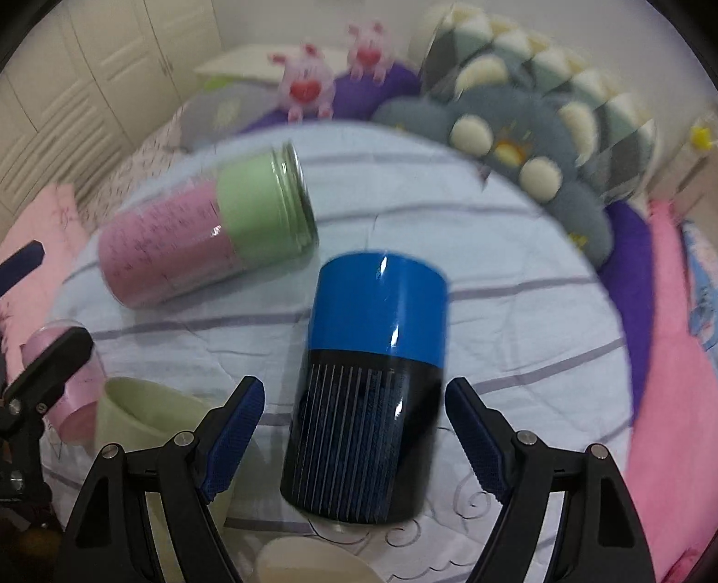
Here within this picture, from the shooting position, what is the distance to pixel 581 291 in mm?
185

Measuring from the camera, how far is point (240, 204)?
141mm

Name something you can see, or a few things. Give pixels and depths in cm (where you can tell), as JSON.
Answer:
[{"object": "pale green cup", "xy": [146, 416]}, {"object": "pink bed", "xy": [672, 383]}, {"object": "blue-and-black cup", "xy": [372, 388], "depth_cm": 10.2}, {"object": "white cup", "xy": [312, 563]}]

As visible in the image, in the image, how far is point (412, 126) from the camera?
543 millimetres

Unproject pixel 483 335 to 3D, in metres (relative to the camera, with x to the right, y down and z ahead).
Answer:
(0.082, 0.028, 0.172)

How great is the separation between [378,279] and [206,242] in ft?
0.33

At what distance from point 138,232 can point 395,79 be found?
697mm

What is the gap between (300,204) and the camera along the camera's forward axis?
0.15m

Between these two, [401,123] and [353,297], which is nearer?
[353,297]

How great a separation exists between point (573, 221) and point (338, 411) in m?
0.63

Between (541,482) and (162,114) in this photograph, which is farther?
(162,114)

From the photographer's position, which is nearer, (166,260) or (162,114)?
(166,260)

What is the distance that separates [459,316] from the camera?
0.18 meters

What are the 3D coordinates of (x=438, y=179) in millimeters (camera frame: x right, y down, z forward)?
(69, -97, 225)

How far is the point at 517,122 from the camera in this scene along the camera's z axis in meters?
0.48

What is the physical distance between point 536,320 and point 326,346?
0.502ft

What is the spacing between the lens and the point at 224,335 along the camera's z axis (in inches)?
6.63

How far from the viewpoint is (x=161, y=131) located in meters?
0.96
